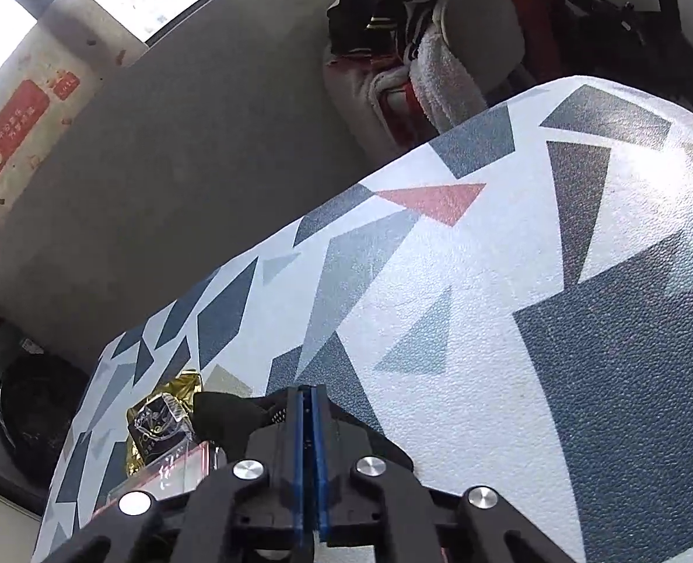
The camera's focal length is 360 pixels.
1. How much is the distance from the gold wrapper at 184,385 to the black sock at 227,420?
I'd say 11.4 cm.
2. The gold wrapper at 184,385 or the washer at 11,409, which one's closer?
Closer: the gold wrapper
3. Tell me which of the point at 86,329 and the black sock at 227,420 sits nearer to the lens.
The black sock at 227,420.
